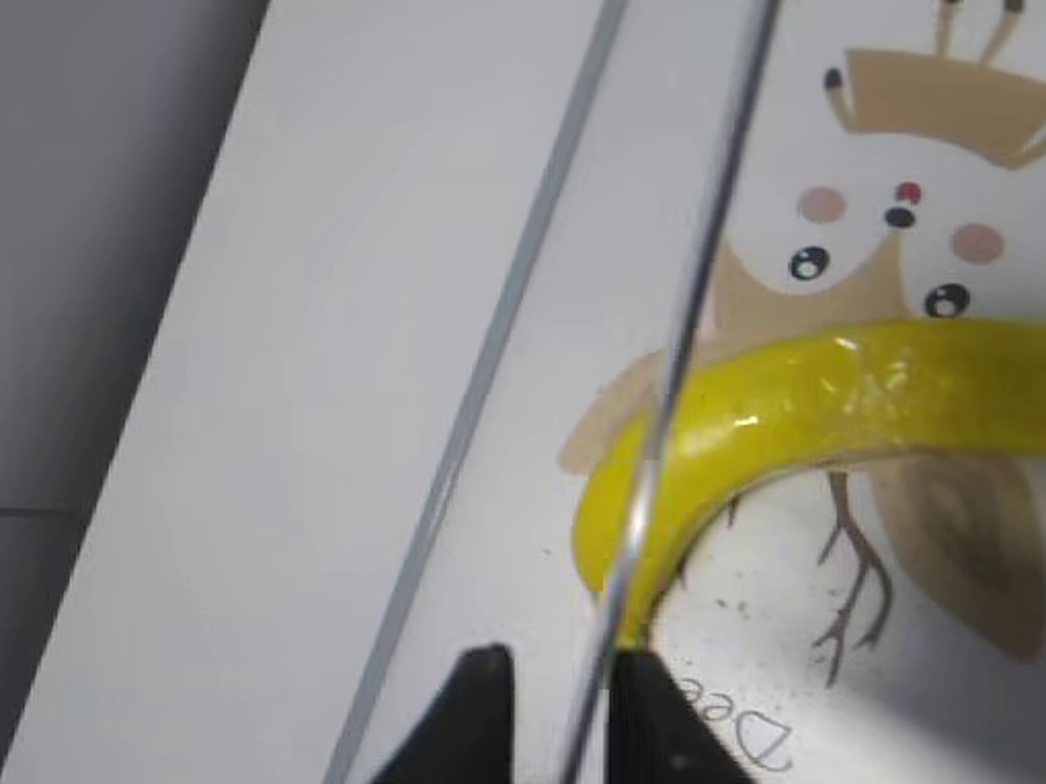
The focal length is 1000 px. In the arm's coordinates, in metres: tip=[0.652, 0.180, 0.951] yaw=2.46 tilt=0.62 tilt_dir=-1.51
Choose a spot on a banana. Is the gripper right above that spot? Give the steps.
Banana: pixel (1014, 388)
Going straight down, the gripper lands at: (829, 630)
Error right in the picture ~ 0.048 m
Error up in the picture ~ 0.062 m
Picture right, in the arm's axes = (cos(yaw), sin(yaw)) = (cos(2.46), sin(2.46)) = (-0.777, 0.630)
Picture up, in the arm's axes = (-sin(yaw), cos(yaw)) = (-0.630, -0.777)
Move = error right * picture right + error up * picture up = 0.048 * (-0.777, 0.630) + 0.062 * (-0.630, -0.777) = (-0.076, -0.018) m
New position = tip + move = (0.652, 0.180) + (-0.076, -0.018) = (0.576, 0.162) m
Length of the move = sqrt((-0.076)**2 + (-0.018)**2) = 0.078 m
Lined up (within 0.02 m)? 0.078 >= 0.02, so no
